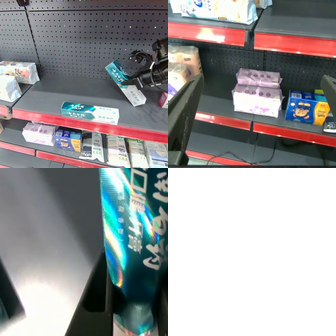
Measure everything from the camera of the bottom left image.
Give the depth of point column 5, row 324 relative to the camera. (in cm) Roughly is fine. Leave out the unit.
23
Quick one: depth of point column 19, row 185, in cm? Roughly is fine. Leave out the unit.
27
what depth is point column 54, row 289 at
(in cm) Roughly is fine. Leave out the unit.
23
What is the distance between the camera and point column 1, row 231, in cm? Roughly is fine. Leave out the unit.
25
